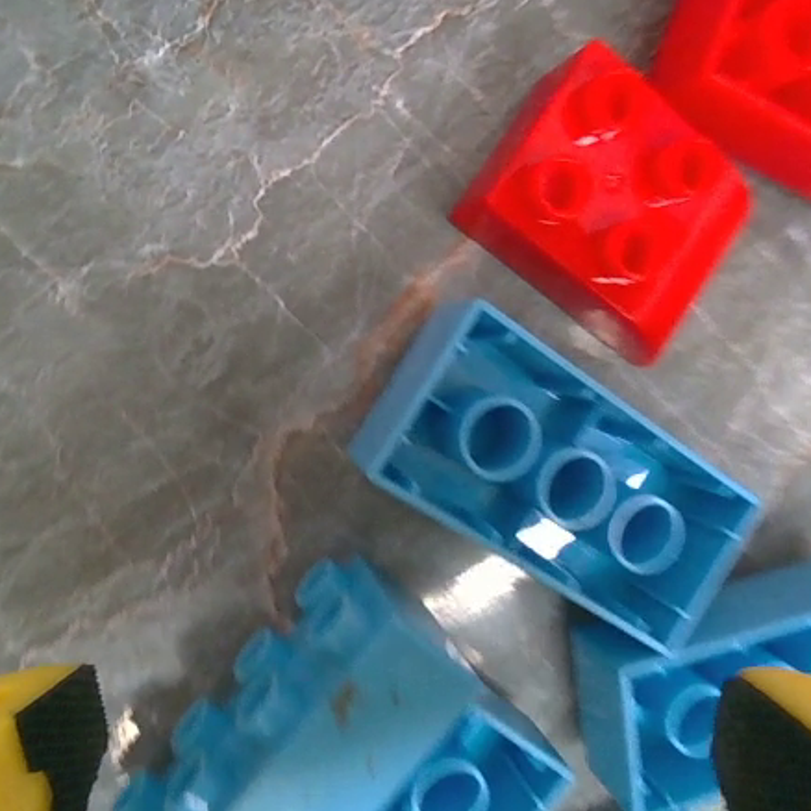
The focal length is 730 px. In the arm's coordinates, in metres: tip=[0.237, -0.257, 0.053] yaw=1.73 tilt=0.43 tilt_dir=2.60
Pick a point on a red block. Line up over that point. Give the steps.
Red block: at (604, 199)
Where the gripper would land: (388, 665)
Offset right in the picture ≈ 0.040 m
Offset up in the picture ≈ 0.067 m
Picture right, in the arm's axes = (cos(yaw), sin(yaw)) = (cos(1.73), sin(1.73)) = (-0.159, 0.987)
Picture up, in the arm's axes = (-sin(yaw), cos(yaw)) = (-0.987, -0.159)
Move = offset right × picture right + offset up × picture up = 0.040 × (-0.159, 0.987) + 0.067 × (-0.987, -0.159) = (-0.072, 0.029) m
Target = tip + move = (0.237, -0.257) + (-0.072, 0.029) = (0.165, -0.228) m
Length of the move = √((-0.072)² + 0.029²) = 0.078 m
Lined up before the move (within 0.02 m)? 0.078 ≥ 0.02, so no
